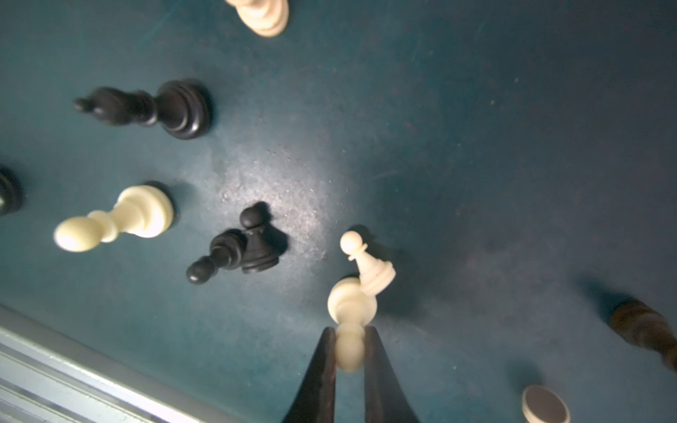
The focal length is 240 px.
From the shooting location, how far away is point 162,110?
0.081 meters

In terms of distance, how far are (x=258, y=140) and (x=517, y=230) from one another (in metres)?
0.110

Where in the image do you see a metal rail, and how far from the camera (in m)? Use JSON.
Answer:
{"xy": [73, 366], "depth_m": 0.141}

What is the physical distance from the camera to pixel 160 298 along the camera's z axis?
124 millimetres

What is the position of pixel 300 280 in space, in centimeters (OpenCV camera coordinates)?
(-2.0, 3.2, 11.2)

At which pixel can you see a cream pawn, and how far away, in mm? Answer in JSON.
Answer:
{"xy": [366, 260], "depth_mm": 96}

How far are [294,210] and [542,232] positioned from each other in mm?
101

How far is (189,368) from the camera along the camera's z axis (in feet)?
0.443

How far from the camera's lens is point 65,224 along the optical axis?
0.079 metres

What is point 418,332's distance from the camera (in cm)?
11.3

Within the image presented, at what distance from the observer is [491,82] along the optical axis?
83 mm

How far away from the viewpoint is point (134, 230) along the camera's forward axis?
0.096 metres

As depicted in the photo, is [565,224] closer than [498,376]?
Yes

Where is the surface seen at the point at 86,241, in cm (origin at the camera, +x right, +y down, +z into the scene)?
(-8.7, 1.0, 8.0)

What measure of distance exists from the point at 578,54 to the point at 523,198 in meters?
0.047

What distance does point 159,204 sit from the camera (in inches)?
3.96

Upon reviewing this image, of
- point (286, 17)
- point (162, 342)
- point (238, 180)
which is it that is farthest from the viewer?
point (162, 342)

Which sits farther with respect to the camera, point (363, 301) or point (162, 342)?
point (162, 342)

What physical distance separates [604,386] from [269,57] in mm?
199
